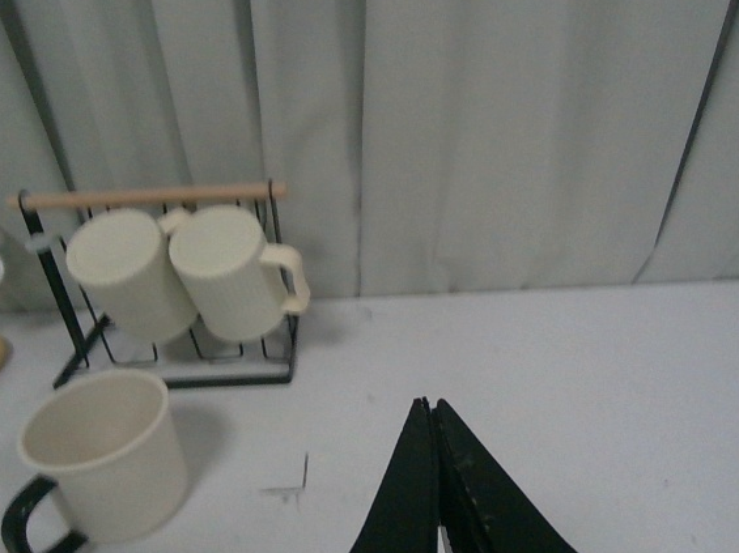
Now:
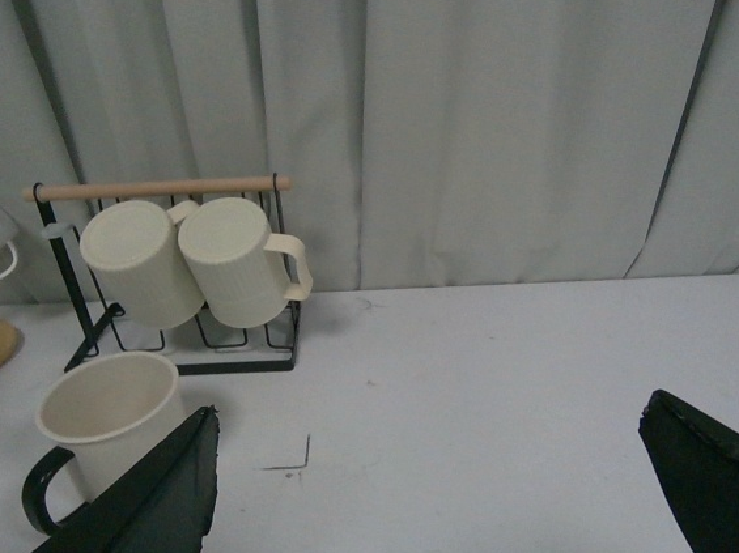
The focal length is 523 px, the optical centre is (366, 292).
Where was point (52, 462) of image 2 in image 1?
[34, 492]
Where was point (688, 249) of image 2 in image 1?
[699, 254]
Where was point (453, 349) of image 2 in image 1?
[456, 361]
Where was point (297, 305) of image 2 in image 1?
[295, 316]
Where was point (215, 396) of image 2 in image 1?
[209, 413]
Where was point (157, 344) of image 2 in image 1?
[150, 356]
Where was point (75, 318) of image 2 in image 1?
[65, 329]
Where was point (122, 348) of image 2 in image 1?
[113, 361]
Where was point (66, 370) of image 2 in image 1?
[54, 386]
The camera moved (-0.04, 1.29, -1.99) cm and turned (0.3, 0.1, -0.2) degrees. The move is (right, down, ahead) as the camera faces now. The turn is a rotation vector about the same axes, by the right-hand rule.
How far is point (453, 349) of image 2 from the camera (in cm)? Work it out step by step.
Match in image 1: (456, 361)
Lens distortion: small
With the camera's turn undone = (456, 361) rotated by (-0.3, -0.1, 0.2) degrees = (455, 364)
Parallax in y = 364 - 349 = 15 px
Pixels from centre = 364 - 292 = 72 px
Depth = (focal length * move down - pixels from centre * move ahead) / parallax = (523 * 1.29 - 72 * (-1.99)) / 15 = (674.67 - (-143.28)) / 15 = 817.95 / 15 = 54.5 cm
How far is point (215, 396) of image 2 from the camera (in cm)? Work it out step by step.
Match in image 1: (209, 413)
Lens distortion: small
With the camera's turn undone = (209, 413) rotated by (-0.3, -0.1, 0.2) degrees = (207, 415)
Parallax in y = 415 - 396 = 19 px
Pixels from centre = 415 - 292 = 123 px
Depth = (focal length * move down - pixels from centre * move ahead) / parallax = (523 * 1.29 - 123 * (-1.99)) / 19 = (674.67 - (-244.77)) / 19 = 919.44 / 19 = 48.4 cm
